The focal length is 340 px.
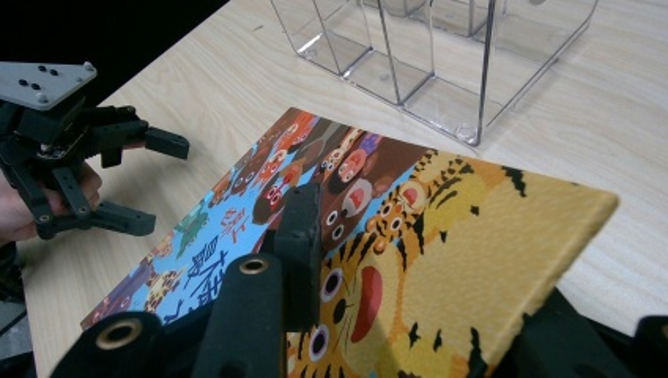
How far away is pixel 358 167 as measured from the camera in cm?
13.9

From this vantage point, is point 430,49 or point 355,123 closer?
point 430,49

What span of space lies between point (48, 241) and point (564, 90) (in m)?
0.513

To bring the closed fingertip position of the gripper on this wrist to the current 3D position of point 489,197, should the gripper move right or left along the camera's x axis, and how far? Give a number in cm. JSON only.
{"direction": "right", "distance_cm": 2.5}

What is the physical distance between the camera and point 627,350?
0.059 m

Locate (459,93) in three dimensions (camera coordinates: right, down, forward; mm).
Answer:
(108, -81, 293)

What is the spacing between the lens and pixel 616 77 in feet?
0.844

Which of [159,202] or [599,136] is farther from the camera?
[159,202]

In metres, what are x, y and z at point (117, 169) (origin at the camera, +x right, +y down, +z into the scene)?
(-0.247, -0.022, 0.389)

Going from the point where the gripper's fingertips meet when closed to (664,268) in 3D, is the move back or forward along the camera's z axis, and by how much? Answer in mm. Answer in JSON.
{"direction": "forward", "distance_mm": 78}

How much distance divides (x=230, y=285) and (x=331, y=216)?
0.067 meters

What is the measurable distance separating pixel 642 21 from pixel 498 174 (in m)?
0.318

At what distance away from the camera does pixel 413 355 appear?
0.066 meters

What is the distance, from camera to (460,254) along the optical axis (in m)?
0.071

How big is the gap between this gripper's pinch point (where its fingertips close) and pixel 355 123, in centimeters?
21.1

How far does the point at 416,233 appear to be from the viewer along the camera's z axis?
8.3cm

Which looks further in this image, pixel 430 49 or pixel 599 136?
pixel 430 49

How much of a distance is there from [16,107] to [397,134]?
0.273 metres

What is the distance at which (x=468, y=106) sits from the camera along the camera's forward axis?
0.283 m

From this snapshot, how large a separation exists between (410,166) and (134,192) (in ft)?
1.142

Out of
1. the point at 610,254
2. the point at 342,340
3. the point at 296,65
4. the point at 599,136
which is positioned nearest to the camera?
the point at 342,340

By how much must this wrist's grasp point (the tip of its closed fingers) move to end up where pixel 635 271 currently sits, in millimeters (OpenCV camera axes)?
(163, 41, 81)

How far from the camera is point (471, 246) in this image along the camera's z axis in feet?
0.231

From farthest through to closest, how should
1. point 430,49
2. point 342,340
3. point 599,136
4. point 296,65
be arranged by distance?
point 296,65, point 430,49, point 599,136, point 342,340

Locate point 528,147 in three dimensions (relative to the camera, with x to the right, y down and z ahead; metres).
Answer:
(0.144, -0.031, 0.251)

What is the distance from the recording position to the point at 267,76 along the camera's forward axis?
1.275 ft

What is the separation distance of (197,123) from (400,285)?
1.197 ft
